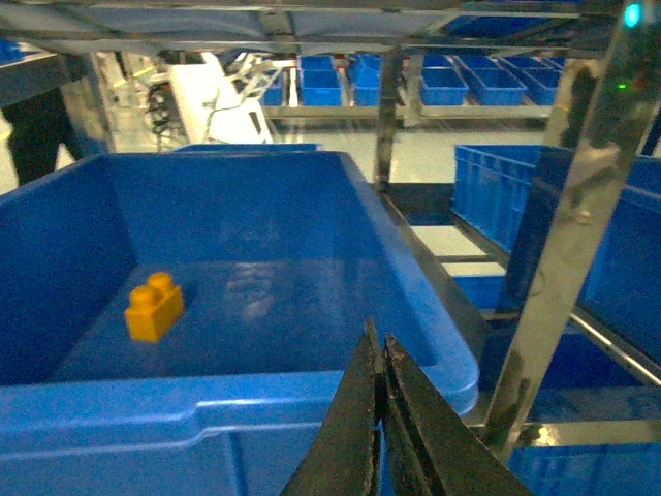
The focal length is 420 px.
Side to side, the width of the yellow block is about 2.9 inches.
The yellow block has a depth from the camera of 18.1 inches.
